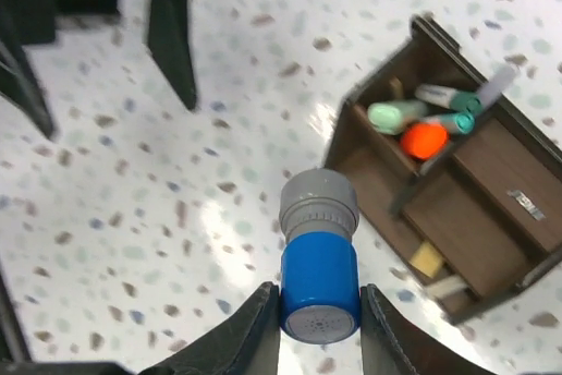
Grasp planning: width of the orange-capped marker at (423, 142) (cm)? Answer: 2.9 cm
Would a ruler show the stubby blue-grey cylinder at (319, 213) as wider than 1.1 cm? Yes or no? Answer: Yes
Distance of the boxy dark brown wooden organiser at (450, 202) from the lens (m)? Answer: 0.337 m
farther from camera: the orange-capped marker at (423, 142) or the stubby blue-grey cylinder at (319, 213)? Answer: The orange-capped marker
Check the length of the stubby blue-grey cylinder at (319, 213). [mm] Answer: 66 mm
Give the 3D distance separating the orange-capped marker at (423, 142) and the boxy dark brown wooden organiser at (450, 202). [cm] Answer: 6.4 cm
